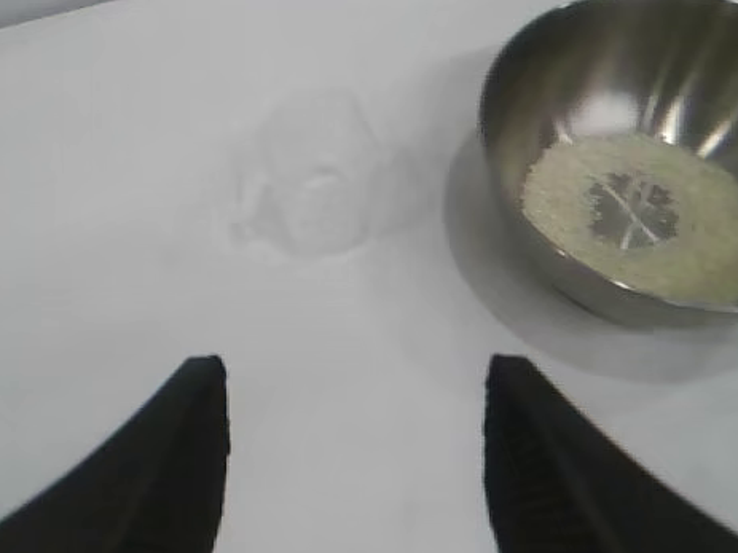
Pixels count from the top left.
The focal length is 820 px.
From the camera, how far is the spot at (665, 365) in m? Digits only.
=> 0.447
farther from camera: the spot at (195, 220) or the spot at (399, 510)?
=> spot at (195, 220)
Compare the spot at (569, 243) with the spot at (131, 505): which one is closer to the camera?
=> spot at (131, 505)
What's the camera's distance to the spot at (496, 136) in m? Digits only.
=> 0.452
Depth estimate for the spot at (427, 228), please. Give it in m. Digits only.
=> 0.487
